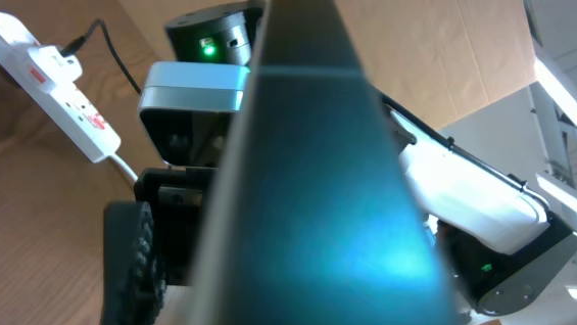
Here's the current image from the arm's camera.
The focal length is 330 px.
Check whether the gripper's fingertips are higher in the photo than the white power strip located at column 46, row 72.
No.

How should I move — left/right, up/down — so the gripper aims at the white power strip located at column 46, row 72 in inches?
left: 11.4, then up: 0.8

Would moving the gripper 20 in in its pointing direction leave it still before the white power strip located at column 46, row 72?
No.

